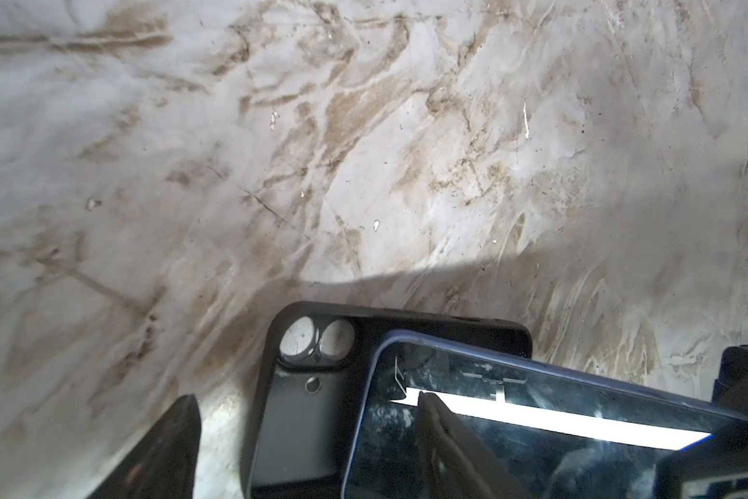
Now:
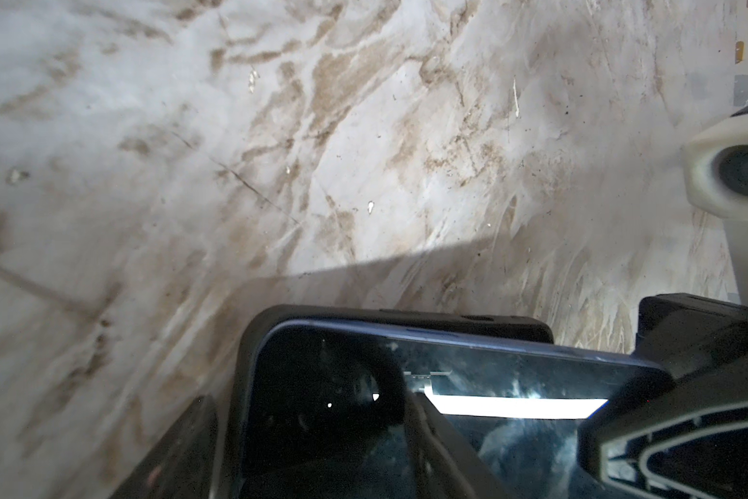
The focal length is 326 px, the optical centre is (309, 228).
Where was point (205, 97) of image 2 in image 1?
[234, 136]
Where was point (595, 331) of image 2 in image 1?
[612, 348]
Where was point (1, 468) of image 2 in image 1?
[76, 424]
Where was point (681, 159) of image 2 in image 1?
[723, 171]
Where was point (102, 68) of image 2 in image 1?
[155, 118]
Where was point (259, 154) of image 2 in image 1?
[277, 181]
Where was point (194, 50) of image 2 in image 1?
[226, 98]
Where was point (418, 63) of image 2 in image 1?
[425, 95]
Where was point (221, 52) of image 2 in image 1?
[248, 98]
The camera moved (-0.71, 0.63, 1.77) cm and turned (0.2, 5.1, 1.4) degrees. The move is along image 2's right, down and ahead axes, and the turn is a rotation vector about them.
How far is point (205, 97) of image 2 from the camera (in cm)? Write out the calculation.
Same point in image 1: (234, 136)
Lens distortion: small, but non-square pixels can throw off triangulation
Depth ≈ 9.4 cm
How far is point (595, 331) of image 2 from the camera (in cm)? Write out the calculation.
Same point in image 1: (612, 348)
Lens distortion: small, but non-square pixels can throw off triangulation
Depth ≈ 23.0 cm
